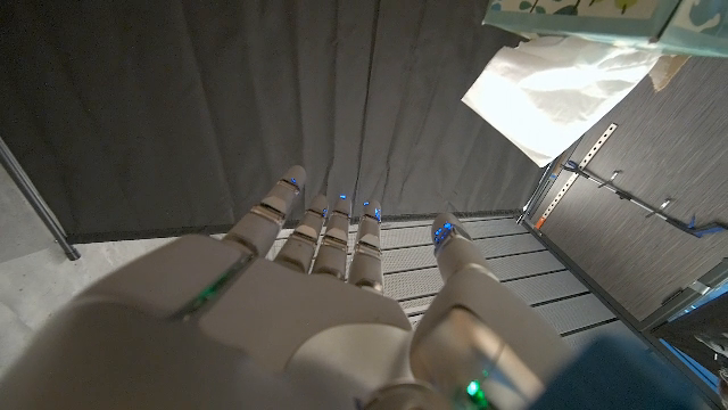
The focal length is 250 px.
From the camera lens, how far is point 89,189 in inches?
23.54

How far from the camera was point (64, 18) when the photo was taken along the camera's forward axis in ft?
1.443

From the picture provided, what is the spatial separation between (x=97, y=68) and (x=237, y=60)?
0.817ft

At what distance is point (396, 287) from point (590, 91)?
64.45 inches

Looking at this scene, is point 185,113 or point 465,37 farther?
point 465,37

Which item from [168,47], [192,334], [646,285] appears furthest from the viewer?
[646,285]

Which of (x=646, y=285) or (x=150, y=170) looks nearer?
(x=150, y=170)

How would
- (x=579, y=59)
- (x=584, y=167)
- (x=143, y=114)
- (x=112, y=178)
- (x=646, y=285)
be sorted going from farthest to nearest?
1. (x=584, y=167)
2. (x=646, y=285)
3. (x=112, y=178)
4. (x=143, y=114)
5. (x=579, y=59)

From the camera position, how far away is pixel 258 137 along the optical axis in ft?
2.087

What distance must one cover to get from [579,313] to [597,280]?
10.77 inches

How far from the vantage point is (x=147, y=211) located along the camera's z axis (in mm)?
662

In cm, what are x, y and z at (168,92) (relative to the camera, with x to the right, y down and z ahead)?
(-41.9, -23.6, 53.6)

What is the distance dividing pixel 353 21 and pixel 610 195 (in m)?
2.020

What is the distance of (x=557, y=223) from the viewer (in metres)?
2.015

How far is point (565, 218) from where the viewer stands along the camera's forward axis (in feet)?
6.430

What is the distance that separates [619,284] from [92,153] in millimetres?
2615

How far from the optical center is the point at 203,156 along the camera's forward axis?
0.625 metres

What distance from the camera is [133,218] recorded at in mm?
662

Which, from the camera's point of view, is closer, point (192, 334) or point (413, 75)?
point (192, 334)

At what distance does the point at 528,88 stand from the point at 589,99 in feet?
0.126

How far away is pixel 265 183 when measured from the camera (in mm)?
713

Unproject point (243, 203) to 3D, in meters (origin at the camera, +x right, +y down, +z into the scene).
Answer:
(-0.355, -0.029, 0.728)

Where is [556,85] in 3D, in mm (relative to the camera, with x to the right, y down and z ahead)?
(118, -74, 160)
